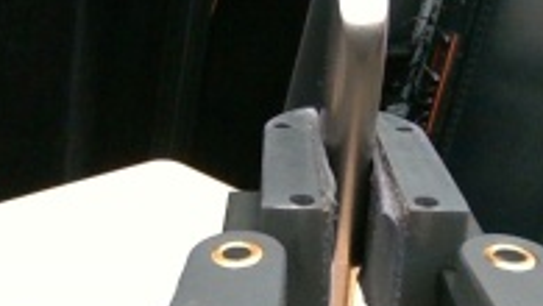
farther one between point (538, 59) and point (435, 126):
point (435, 126)
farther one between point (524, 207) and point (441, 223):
point (524, 207)
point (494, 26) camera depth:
1.87 m
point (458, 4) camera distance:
1.92 m
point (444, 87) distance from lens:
2.00 m
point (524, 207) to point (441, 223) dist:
1.73 m
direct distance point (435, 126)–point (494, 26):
0.38 m
